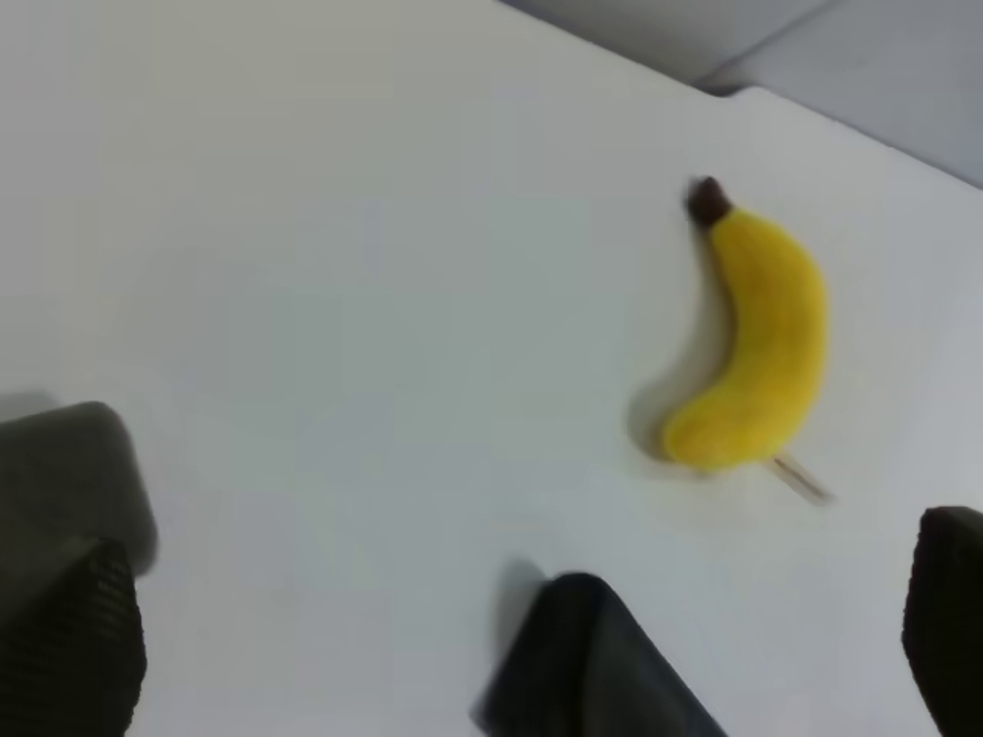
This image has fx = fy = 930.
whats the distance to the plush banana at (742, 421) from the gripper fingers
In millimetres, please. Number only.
384
